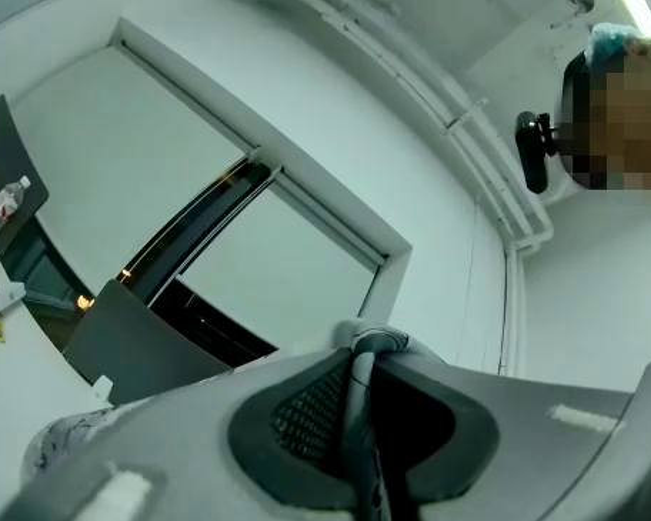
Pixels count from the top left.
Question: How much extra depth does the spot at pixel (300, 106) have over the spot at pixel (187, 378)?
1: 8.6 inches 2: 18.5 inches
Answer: 2

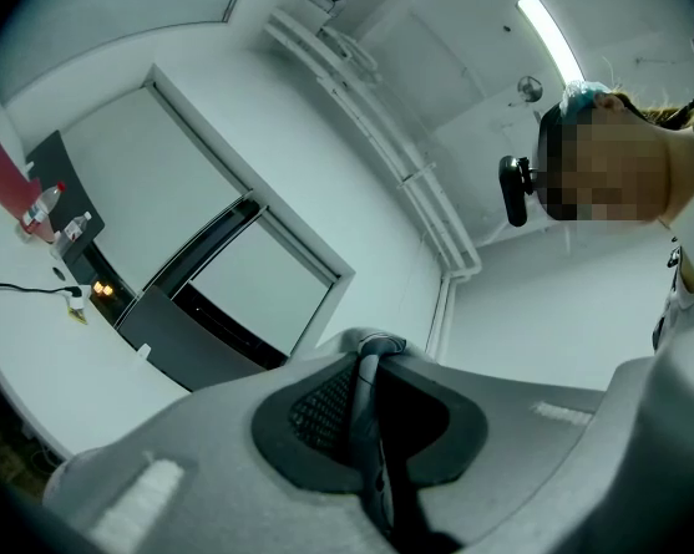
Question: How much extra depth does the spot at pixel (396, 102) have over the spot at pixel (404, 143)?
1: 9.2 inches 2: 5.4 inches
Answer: 1

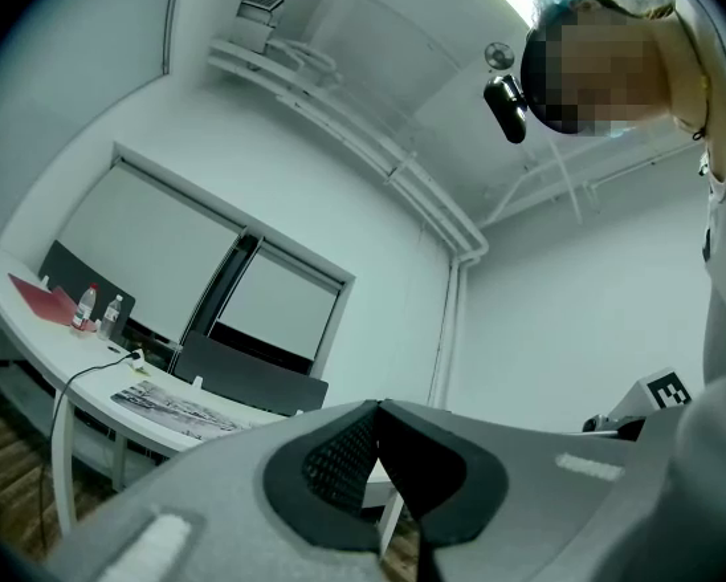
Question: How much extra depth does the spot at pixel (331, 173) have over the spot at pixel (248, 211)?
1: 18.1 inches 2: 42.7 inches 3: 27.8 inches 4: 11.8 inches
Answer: 1

